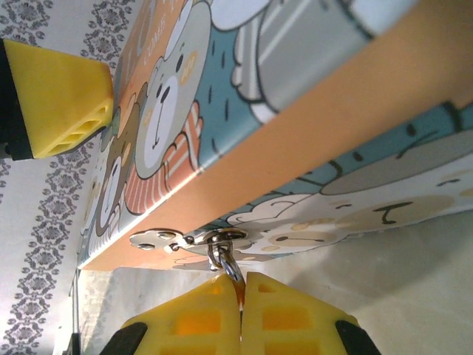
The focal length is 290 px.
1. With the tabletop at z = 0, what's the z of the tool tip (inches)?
1.3 inches
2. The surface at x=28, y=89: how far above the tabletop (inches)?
4.2 inches
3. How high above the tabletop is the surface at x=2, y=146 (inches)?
4.5 inches
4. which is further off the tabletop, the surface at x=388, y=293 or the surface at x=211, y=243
the surface at x=211, y=243
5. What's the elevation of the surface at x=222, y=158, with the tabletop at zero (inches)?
2.7 inches
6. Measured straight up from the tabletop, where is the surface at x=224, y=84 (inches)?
2.7 inches
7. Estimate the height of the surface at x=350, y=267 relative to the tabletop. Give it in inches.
0.0 inches
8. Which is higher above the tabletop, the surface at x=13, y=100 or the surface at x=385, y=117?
the surface at x=13, y=100
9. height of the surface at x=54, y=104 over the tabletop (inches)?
3.7 inches
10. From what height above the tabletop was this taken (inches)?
3.6 inches
